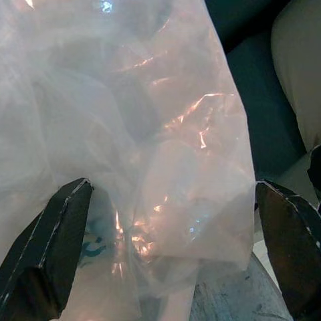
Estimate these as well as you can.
**Question:** At what distance from the camera does the point at 78,43 appear?
**Answer:** Roughly 10.1 centimeters

**Question:** Please tell me the depth of the point at 10,34 as seen from the camera.
**Answer:** Roughly 9.6 centimeters

**Question:** If I drew a straight line from the point at 259,184 to the point at 10,34, how long would it be?
**Answer:** Roughly 11.0 centimeters

